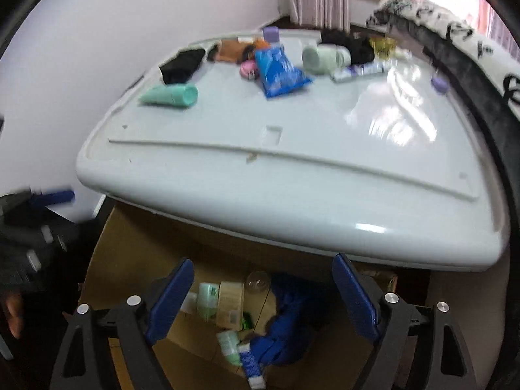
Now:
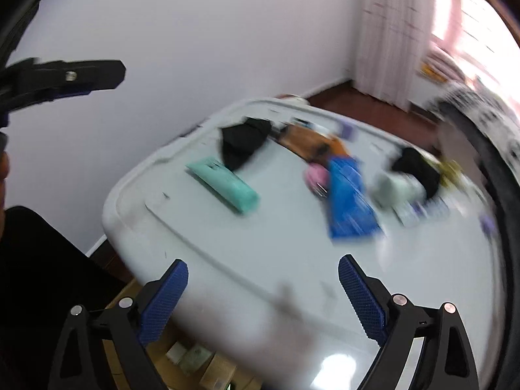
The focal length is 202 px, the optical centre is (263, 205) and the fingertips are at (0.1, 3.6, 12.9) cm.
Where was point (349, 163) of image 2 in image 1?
[271, 48]
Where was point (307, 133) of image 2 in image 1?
[234, 45]
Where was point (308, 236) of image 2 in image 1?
[247, 103]
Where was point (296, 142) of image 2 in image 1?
[226, 55]
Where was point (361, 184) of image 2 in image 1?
[285, 57]
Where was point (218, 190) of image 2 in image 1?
[163, 100]
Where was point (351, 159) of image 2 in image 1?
[273, 46]
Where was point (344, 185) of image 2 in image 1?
[270, 61]
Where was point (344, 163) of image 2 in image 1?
[268, 49]
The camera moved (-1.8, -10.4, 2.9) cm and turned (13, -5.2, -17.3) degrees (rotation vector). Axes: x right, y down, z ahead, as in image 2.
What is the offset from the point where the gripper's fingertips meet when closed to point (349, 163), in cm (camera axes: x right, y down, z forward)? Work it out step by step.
Match in image 1: (271, 48)
Lens distortion: too large to triangulate
Depth by eye ≈ 24.7 cm
Right of the camera ≈ 11.4 cm
Down from the camera ≈ -5.6 cm
From the fingertips = (right, down, depth) - fingertips = (11.4, -5.6, 24.7) - (0.1, 3.6, 12.9) = (11.3, -9.2, 11.8) cm
Would closing now pinch that exact spot? no
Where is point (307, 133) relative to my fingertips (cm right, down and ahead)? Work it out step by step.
Match in image 1: (234, 45)
Lens distortion: too large to triangulate
Depth by eye ≈ 29.9 cm
Right of the camera ≈ 7.0 cm
Down from the camera ≈ -11.3 cm
From the fingertips = (right, down, depth) - fingertips = (7.0, -11.3, 29.9) - (0.1, 3.6, 12.9) = (6.9, -14.9, 17.0) cm
Would closing now pinch that exact spot? no
